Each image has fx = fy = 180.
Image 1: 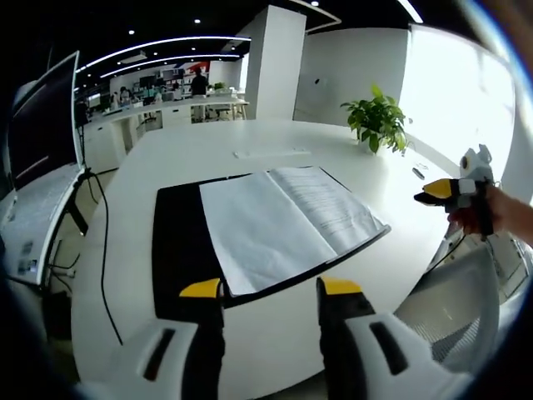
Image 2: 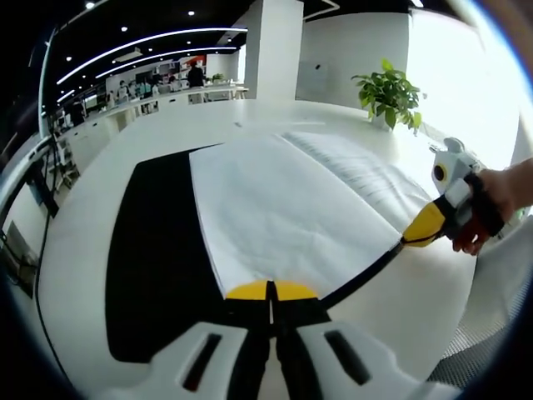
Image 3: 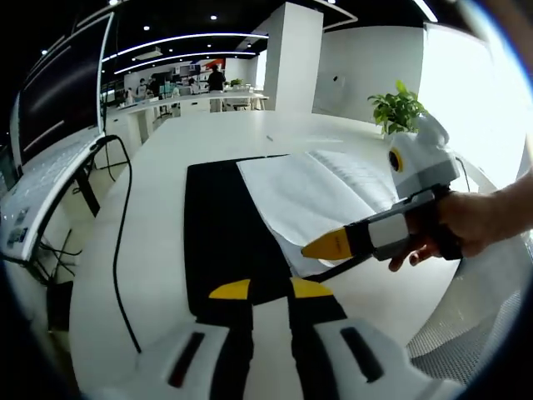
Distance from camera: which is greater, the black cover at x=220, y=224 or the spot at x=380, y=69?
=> the spot at x=380, y=69
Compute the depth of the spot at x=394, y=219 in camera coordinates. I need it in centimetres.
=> 11.0 cm
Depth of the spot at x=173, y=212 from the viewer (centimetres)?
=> 24.8 cm
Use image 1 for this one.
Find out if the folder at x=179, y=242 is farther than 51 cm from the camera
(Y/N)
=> N
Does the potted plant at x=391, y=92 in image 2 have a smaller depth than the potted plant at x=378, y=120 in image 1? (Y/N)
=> Y
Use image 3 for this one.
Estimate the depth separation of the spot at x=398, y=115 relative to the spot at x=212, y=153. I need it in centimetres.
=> 19.6 cm
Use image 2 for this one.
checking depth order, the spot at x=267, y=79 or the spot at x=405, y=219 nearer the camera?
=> the spot at x=405, y=219
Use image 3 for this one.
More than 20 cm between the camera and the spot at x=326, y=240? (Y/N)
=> N
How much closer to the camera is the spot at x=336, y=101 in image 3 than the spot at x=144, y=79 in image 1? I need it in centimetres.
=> 45.9 cm
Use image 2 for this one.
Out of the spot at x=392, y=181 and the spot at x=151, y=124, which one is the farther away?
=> the spot at x=151, y=124
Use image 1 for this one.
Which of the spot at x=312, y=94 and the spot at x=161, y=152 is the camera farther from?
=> the spot at x=312, y=94
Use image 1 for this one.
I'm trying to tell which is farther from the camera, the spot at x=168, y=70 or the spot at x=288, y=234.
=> the spot at x=168, y=70
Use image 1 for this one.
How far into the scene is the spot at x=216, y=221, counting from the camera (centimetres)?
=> 32.4 cm
